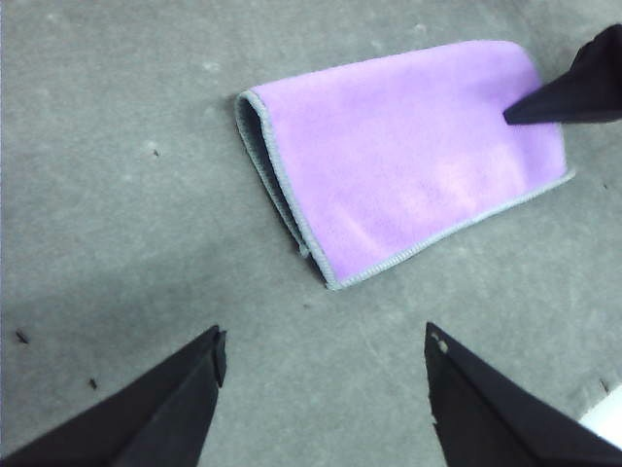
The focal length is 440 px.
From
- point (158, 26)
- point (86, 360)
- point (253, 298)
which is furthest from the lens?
point (158, 26)

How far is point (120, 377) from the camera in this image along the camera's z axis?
0.710 feet

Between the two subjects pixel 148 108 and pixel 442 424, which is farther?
pixel 148 108

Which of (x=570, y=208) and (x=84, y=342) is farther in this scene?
(x=570, y=208)

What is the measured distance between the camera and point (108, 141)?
248 millimetres

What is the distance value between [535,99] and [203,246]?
0.27m

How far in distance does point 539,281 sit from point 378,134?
0.16m

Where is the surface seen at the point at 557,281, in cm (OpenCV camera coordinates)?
(17.3, 3.6, 32.9)

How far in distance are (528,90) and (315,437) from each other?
0.31m

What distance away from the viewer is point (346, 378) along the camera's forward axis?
0.836ft

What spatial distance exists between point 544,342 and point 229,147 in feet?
0.82

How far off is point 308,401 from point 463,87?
9.71 inches

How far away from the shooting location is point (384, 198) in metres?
0.29

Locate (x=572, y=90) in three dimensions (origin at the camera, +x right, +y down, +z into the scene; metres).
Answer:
(0.180, -0.103, 0.321)

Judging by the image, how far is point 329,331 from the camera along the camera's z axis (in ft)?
0.85

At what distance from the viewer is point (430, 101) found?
12.43 inches

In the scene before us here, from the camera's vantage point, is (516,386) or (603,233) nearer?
(516,386)

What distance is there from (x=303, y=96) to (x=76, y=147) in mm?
131

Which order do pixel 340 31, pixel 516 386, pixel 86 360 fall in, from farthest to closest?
pixel 340 31
pixel 86 360
pixel 516 386

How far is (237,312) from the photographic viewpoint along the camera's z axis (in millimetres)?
245

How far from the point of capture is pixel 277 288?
0.841ft

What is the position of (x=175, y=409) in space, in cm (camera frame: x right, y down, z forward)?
(-3.0, 3.6, 9.0)

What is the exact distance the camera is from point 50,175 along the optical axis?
233mm
